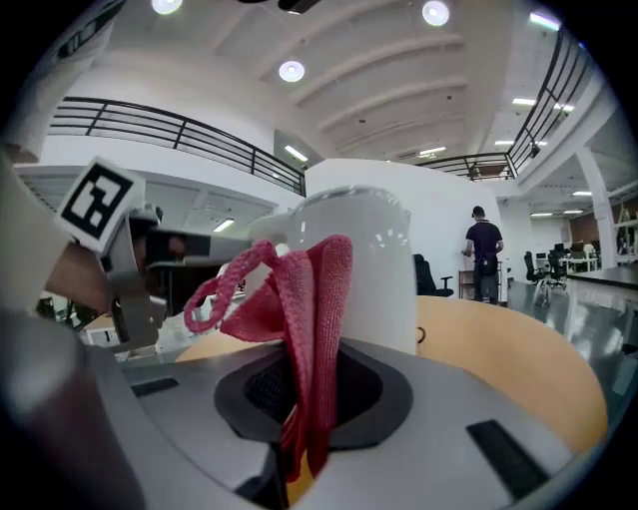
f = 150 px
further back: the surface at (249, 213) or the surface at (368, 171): The surface at (249, 213).
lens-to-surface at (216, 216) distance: 3.55 m.
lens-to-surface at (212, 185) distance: 2.10 m.
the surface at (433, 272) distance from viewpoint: 2.39 m.
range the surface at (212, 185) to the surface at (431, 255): 4.04 m.
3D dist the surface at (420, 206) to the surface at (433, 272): 1.28 m.
